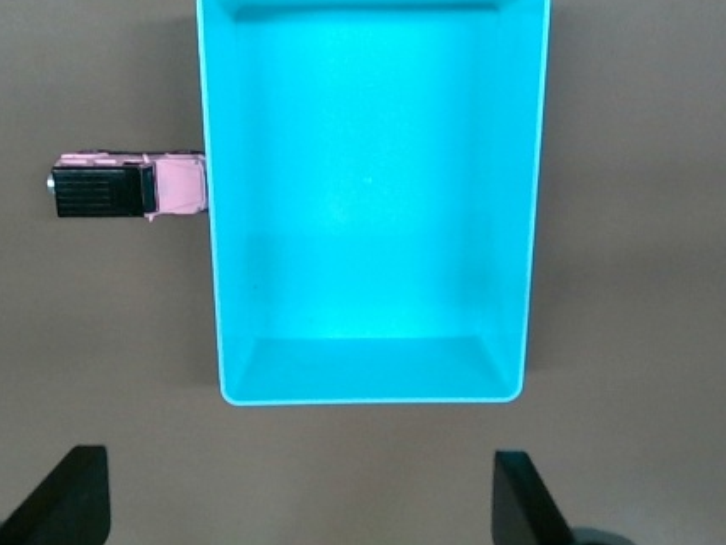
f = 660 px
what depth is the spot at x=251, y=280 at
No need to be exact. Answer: About 60 cm from the camera.
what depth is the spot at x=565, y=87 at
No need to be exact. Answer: About 55 cm from the camera.
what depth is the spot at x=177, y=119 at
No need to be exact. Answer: About 56 cm from the camera.
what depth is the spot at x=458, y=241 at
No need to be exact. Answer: About 60 cm from the camera.
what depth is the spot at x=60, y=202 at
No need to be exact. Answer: About 52 cm from the camera.
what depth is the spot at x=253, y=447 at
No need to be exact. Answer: About 66 cm from the camera.
